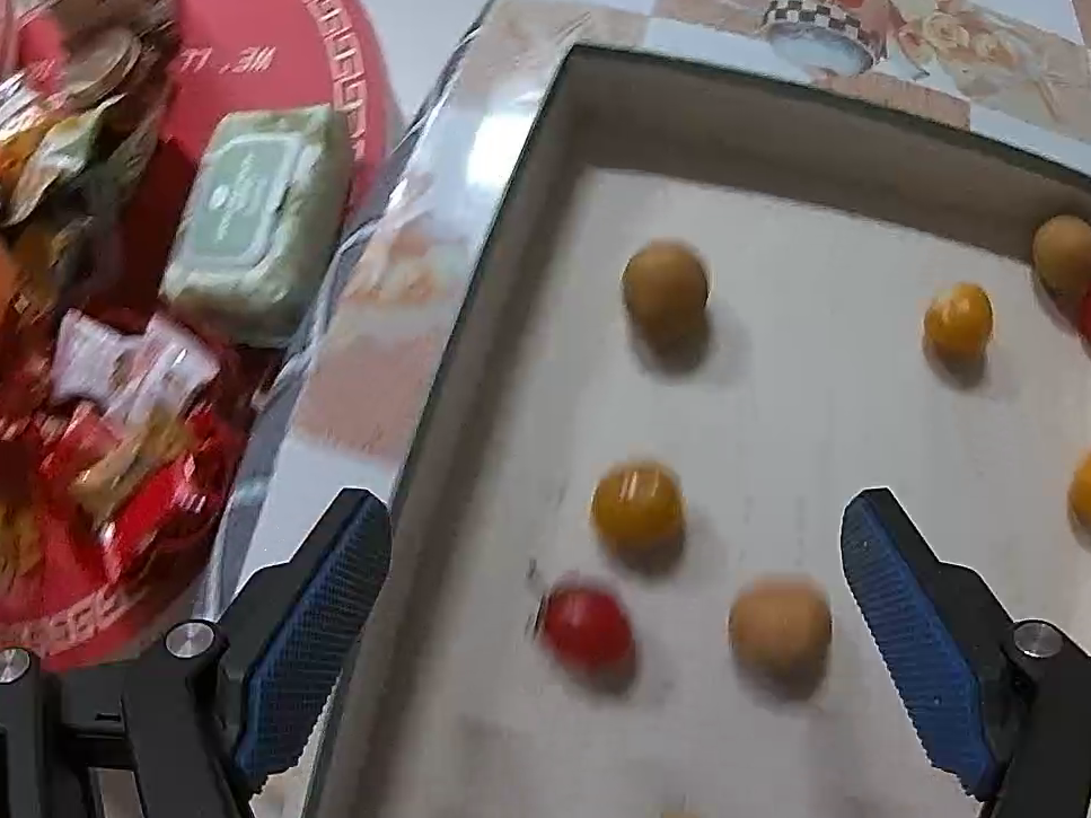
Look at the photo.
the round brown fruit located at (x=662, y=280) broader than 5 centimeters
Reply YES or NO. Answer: NO.
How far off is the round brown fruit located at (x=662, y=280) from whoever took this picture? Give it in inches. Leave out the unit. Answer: 7.5
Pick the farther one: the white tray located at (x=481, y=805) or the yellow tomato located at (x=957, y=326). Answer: yellow tomato
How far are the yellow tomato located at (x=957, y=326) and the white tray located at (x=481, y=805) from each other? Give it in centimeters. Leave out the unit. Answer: 19.0
